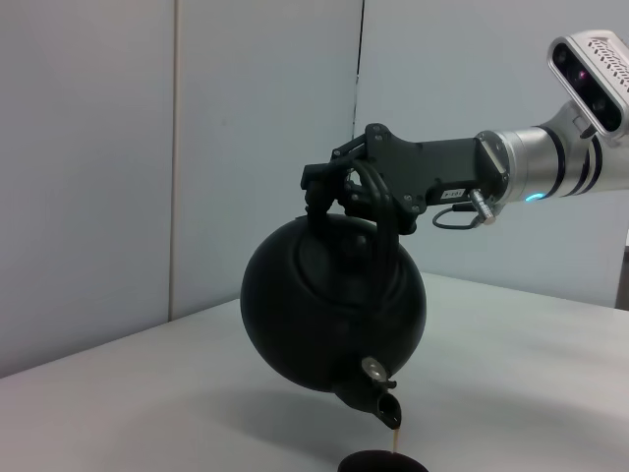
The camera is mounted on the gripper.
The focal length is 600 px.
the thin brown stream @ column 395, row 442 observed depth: 16.2 inches
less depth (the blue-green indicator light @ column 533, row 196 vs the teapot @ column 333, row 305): the teapot
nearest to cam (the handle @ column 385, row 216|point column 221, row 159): the handle @ column 385, row 216
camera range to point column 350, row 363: 14.1 inches
